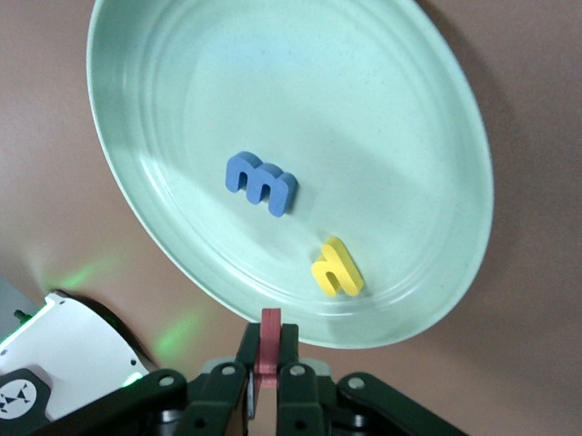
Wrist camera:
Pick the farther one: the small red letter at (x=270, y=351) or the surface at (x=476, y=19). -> small red letter at (x=270, y=351)
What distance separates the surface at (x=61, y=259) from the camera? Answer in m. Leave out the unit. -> 0.411
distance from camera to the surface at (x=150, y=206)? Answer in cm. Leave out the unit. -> 22.5
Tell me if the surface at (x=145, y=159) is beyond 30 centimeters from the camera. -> no
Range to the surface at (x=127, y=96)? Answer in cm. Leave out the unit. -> 19.1
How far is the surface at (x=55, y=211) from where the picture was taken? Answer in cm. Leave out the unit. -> 34.2
